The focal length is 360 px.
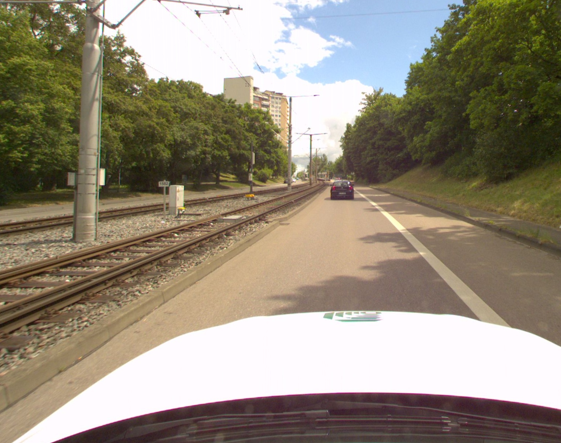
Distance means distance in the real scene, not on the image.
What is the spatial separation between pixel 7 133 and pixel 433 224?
19633 mm

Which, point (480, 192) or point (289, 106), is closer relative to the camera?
point (480, 192)

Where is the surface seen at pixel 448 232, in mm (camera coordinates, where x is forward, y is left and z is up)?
(9240, -4622, -349)

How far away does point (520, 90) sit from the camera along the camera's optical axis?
16.1 meters

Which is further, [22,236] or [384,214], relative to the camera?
[384,214]

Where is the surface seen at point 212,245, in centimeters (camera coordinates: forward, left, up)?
(890, 148, -51)

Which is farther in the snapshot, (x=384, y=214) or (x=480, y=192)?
(x=480, y=192)

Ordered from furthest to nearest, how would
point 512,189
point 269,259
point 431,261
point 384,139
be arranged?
point 384,139 > point 512,189 > point 269,259 > point 431,261

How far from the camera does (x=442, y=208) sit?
1450cm

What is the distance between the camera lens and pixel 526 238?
7.28m

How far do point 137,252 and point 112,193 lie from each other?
24.8m

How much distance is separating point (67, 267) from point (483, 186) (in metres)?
18.3

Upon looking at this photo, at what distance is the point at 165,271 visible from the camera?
21.3 feet

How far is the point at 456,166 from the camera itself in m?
26.5

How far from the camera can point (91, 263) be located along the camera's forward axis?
745 cm

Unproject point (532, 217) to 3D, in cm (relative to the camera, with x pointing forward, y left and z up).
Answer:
(976, -771, 4)

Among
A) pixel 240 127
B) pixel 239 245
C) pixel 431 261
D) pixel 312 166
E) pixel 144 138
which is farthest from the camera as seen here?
pixel 312 166

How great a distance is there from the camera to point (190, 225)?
12063 millimetres

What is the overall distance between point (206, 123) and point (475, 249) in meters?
40.6

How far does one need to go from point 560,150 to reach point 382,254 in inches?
530

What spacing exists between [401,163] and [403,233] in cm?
5295

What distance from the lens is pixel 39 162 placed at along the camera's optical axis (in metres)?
21.4

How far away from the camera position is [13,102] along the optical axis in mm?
19665
